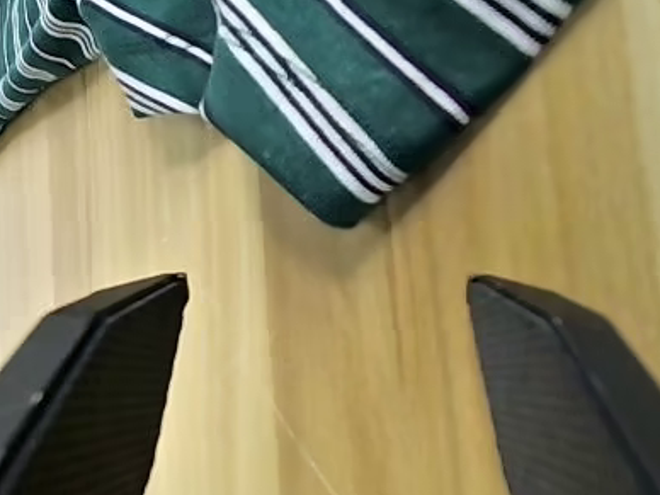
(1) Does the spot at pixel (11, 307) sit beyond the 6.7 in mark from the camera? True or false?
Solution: True
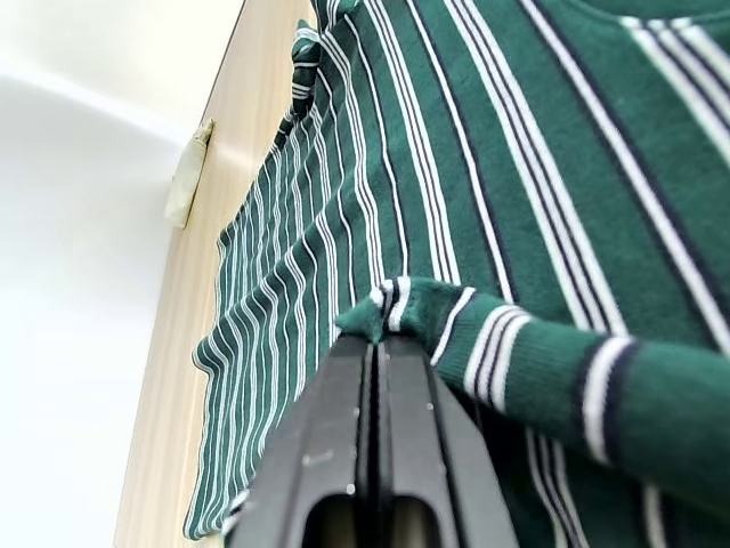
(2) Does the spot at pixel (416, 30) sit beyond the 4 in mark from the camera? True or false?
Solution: True
